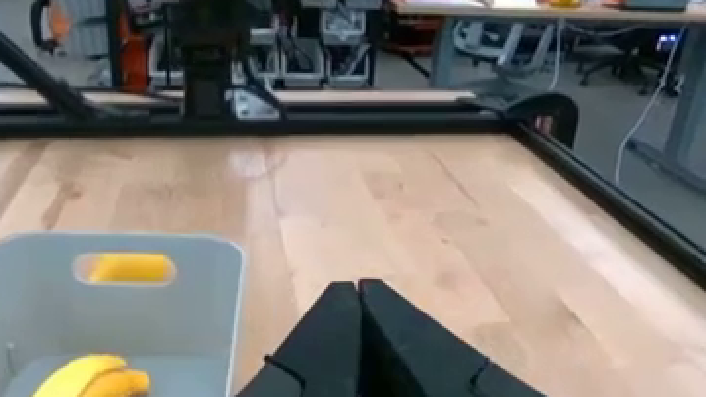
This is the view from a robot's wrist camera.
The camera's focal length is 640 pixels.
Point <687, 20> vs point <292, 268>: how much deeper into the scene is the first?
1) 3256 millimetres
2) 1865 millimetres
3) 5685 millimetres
2
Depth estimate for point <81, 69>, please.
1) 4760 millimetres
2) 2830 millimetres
2
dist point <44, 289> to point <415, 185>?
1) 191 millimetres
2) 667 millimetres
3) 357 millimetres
3
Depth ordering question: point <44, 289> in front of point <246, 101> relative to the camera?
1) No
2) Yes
2
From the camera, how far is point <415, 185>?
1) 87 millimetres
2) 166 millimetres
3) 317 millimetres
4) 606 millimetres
4
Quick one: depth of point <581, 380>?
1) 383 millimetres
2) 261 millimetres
1
